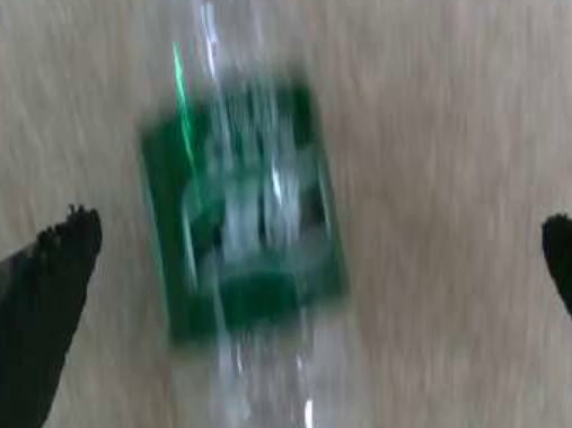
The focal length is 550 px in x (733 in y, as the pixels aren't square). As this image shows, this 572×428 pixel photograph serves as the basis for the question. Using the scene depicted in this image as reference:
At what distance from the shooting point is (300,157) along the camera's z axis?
0.560ft

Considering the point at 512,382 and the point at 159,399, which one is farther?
the point at 512,382

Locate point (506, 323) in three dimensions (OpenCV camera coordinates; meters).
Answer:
(0.102, 0.038, 0.255)

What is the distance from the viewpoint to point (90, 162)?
20.9 cm

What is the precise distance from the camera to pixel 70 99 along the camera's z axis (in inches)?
8.31

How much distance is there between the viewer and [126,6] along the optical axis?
227mm

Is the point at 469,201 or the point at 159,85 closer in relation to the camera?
the point at 159,85

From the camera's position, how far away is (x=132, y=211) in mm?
209

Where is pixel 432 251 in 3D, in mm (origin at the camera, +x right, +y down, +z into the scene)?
(66, 13, 250)

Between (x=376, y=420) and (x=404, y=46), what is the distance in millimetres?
135

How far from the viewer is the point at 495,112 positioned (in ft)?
0.925

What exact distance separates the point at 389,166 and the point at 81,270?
16.8cm

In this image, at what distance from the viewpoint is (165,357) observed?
20.2 cm

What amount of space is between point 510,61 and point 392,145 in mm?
88

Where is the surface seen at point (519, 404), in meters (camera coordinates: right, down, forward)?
(0.106, 0.065, 0.249)

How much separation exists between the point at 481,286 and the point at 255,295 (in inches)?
5.32

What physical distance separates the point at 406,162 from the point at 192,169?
0.125m

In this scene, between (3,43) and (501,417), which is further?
(501,417)

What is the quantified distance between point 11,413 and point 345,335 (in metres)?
0.159

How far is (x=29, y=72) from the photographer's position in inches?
8.20

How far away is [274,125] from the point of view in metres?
0.168
